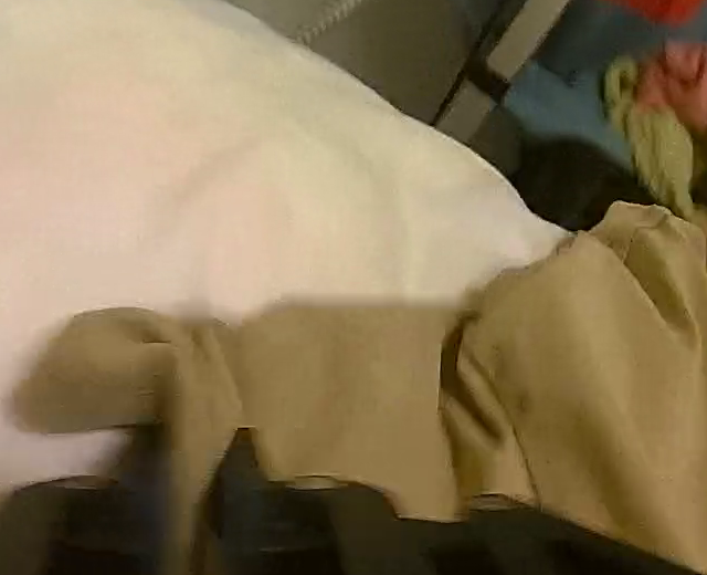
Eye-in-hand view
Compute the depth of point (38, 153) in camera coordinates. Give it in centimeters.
21.2 centimetres
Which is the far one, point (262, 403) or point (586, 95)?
point (586, 95)
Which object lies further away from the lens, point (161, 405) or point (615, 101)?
point (615, 101)
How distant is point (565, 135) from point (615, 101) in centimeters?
13.6 centimetres
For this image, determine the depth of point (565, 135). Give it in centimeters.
104.6 centimetres
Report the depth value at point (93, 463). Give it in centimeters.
16.2 centimetres
